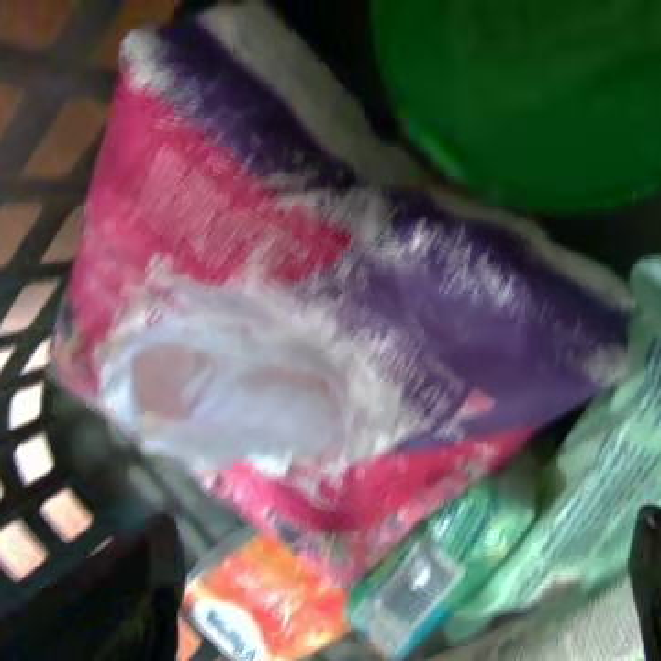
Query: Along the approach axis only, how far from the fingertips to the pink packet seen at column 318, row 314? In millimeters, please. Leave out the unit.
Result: 48
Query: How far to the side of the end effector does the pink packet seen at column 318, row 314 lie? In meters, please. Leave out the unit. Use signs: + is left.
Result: 0.020
